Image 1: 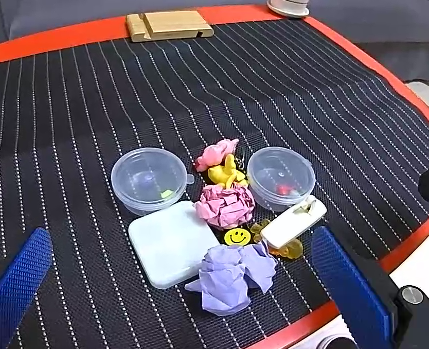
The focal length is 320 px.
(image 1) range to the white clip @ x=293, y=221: 245 mm.
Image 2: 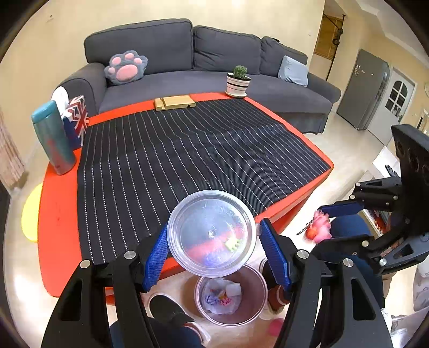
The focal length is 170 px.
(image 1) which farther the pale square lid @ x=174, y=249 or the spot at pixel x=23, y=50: The spot at pixel x=23, y=50.
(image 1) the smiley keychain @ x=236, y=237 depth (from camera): 236 mm.
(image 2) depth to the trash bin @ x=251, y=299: 443 mm.
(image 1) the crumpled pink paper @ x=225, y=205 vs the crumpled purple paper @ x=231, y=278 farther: The crumpled pink paper.
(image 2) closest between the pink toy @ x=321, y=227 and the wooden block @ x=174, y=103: The pink toy.
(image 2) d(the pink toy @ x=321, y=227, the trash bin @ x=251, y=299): 473 mm.
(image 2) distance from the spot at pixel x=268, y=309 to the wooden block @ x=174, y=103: 787 mm.
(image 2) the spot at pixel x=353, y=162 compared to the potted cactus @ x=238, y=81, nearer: The potted cactus @ x=238, y=81.
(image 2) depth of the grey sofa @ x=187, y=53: 953 mm.
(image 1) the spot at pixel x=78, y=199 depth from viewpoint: 250 mm.
